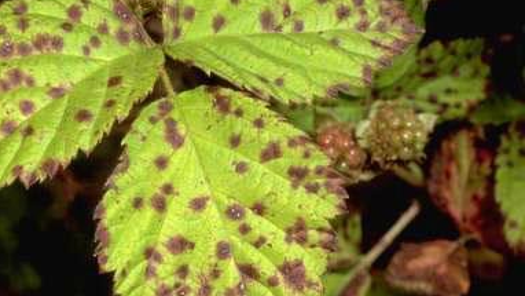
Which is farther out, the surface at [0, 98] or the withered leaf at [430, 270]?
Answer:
the withered leaf at [430, 270]
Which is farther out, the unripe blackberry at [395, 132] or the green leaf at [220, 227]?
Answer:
the unripe blackberry
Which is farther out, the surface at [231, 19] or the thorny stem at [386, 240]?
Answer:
the thorny stem at [386, 240]
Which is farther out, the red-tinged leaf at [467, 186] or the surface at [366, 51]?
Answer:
the red-tinged leaf at [467, 186]
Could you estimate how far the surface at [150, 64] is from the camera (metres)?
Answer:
0.241 m
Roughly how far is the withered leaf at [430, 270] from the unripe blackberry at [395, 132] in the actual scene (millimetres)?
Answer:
38 mm
